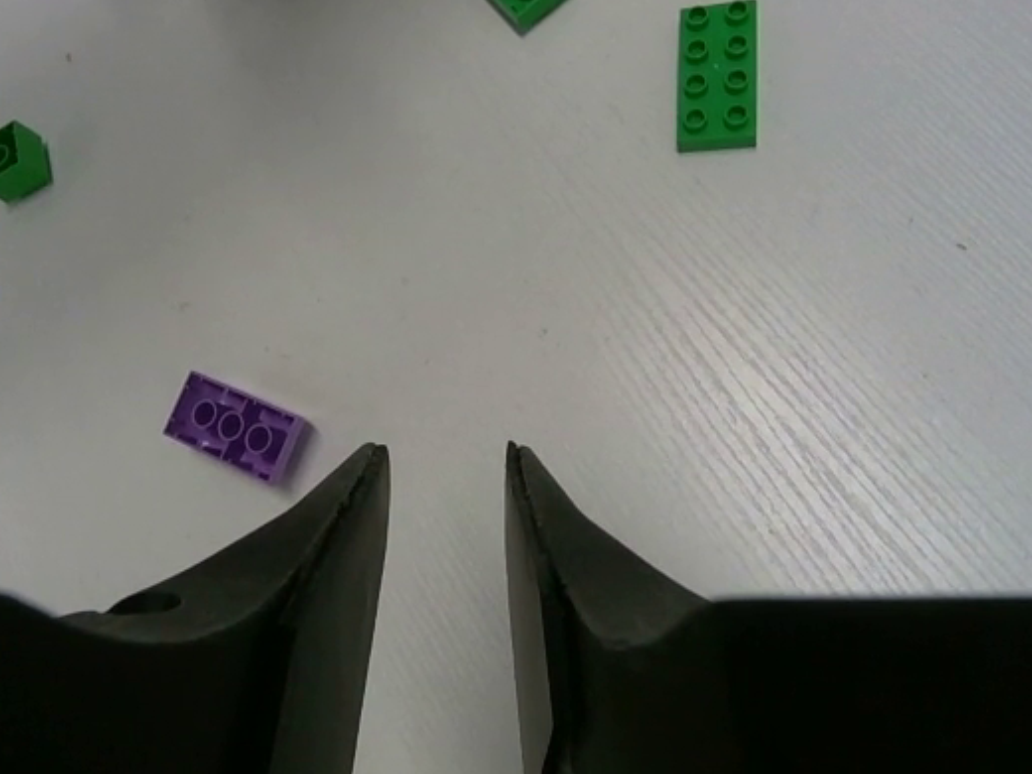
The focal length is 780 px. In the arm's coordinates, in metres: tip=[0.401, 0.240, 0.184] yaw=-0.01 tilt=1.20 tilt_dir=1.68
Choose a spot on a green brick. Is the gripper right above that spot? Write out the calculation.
Green brick: pixel (719, 32)
Where the gripper would land: (591, 539)
Offset right in the picture ≈ 0.064 m
Offset up in the picture ≈ 0.205 m
Picture right, in the arm's axes = (cos(yaw), sin(yaw)) = (cos(-0.01), sin(-0.01)) = (1.000, -0.010)
Picture up, in the arm's axes = (-sin(yaw), cos(yaw)) = (0.010, 1.000)
Move = offset right * picture right + offset up * picture up = 0.064 * (1.000, -0.010) + 0.205 * (0.010, 1.000) = (0.066, 0.204) m
New position = tip + move = (0.401, 0.240) + (0.066, 0.204) = (0.467, 0.444) m
Distance to move = sqrt(0.066^2 + 0.204^2) = 0.214 m
Lined up (within 0.02 m)? 0.214 >= 0.02, so no
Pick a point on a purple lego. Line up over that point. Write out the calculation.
Purple lego: pixel (225, 423)
Where the gripper would land: (591, 539)
Offset right in the picture ≈ -0.158 m
Offset up in the picture ≈ 0.051 m
Picture right, in the arm's axes = (cos(yaw), sin(yaw)) = (cos(-0.01), sin(-0.01)) = (1.000, -0.010)
Picture up, in the arm's axes = (-sin(yaw), cos(yaw)) = (0.010, 1.000)
Move = offset right * picture right + offset up * picture up = -0.158 * (1.000, -0.010) + 0.051 * (0.010, 1.000) = (-0.157, 0.053) m
New position = tip + move = (0.401, 0.240) + (-0.157, 0.053) = (0.244, 0.293) m
Distance to move = sqrt((-0.157)^2 + 0.053^2) = 0.166 m
Lined up before the move (within 0.02 m)? 0.166 >= 0.02, so no
